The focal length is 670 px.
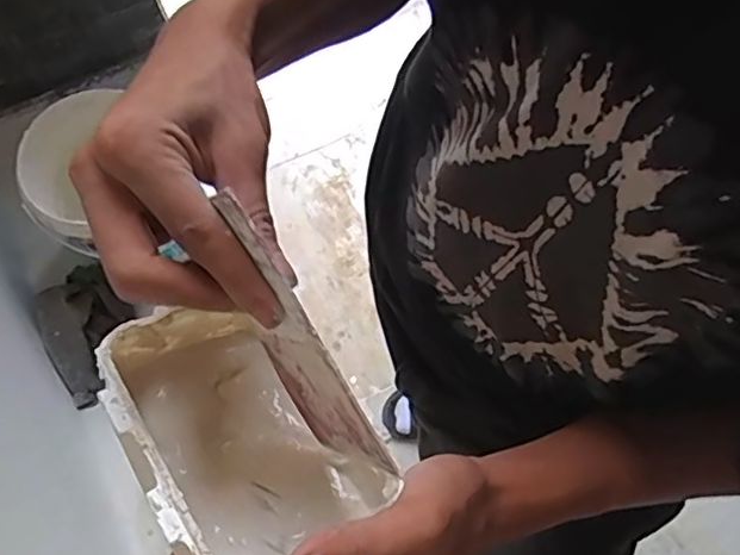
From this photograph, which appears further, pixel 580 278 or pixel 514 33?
pixel 580 278

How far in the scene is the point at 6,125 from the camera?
96.9 cm

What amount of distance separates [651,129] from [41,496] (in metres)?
0.879

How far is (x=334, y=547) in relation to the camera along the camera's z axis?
0.808 feet

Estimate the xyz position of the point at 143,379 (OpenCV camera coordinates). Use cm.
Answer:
(-11.2, 5.0, 32.9)

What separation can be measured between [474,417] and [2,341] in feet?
2.219

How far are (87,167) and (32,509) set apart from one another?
75.7 cm

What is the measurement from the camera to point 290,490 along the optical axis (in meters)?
0.323

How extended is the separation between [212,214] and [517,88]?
0.125 m

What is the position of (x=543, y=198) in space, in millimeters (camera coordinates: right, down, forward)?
(74, -34, 282)

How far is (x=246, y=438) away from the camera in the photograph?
1.086ft

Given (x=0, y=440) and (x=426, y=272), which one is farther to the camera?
(x=0, y=440)

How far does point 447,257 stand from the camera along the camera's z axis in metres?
0.358

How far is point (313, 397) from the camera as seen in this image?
0.937ft

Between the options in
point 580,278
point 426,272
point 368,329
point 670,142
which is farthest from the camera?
point 368,329

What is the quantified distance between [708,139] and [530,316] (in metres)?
0.140

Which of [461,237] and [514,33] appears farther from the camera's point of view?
[461,237]

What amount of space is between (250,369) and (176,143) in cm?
14.4

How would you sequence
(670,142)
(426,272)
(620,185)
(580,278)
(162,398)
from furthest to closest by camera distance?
(426,272)
(162,398)
(580,278)
(620,185)
(670,142)

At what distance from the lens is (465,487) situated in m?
0.282

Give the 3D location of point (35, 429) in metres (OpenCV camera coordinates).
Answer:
(-0.438, 0.199, 0.873)

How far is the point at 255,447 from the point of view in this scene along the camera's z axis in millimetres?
330

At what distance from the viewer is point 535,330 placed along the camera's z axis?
33.3 cm
